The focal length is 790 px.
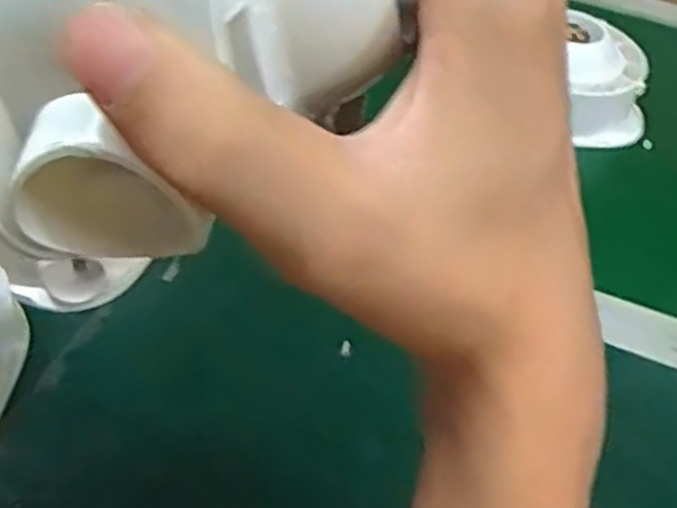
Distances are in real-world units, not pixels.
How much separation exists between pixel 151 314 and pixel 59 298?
5.3 centimetres

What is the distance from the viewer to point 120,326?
0.45 m

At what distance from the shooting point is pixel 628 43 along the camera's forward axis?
648mm

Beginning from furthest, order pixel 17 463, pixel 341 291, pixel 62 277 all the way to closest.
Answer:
pixel 62 277 → pixel 17 463 → pixel 341 291

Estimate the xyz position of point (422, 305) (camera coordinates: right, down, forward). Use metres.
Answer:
(0.016, 0.009, 0.152)

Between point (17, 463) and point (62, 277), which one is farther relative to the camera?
point (62, 277)

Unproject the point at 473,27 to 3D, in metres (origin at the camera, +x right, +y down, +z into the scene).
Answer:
(0.026, -0.043, 0.146)

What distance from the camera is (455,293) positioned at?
0.15m

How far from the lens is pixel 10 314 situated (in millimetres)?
424

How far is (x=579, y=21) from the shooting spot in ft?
2.04

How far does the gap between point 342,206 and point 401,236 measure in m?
0.01

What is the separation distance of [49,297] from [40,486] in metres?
0.11

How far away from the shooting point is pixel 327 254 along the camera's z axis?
13.6 centimetres

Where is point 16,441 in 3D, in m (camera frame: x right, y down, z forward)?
(-0.158, 0.090, 0.404)

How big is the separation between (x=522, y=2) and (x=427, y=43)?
0.02 m

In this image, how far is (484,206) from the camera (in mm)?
151

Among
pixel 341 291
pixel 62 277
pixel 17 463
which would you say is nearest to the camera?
pixel 341 291

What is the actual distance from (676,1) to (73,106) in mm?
772

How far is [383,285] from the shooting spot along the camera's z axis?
0.14 meters

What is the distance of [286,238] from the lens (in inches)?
5.21
